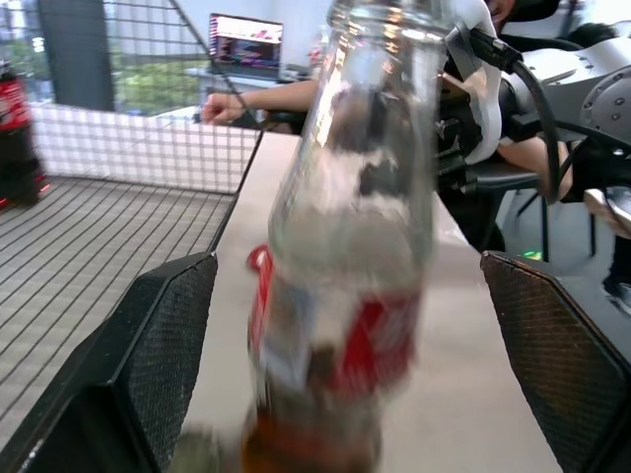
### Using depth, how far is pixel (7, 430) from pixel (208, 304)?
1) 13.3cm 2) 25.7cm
1

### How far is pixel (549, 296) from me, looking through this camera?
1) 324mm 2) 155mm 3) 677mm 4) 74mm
4

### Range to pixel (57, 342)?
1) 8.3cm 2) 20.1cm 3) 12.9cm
2

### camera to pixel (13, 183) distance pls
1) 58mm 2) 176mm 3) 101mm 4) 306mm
4

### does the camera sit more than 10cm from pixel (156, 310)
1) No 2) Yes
1

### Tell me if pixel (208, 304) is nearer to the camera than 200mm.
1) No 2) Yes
2

